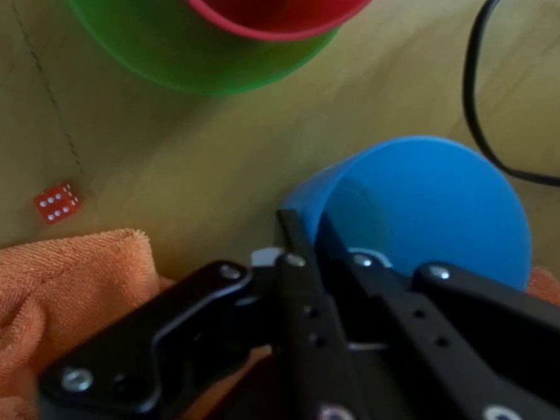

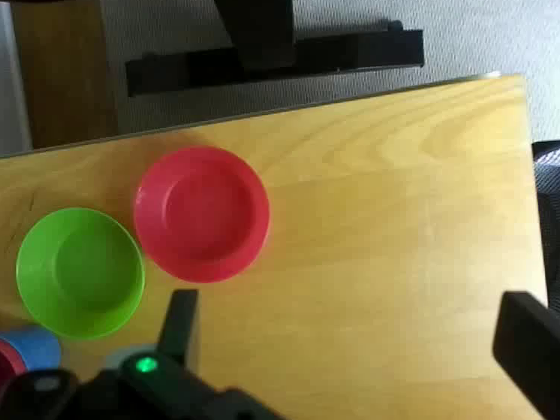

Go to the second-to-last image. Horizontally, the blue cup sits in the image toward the right.
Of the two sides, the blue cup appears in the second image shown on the left.
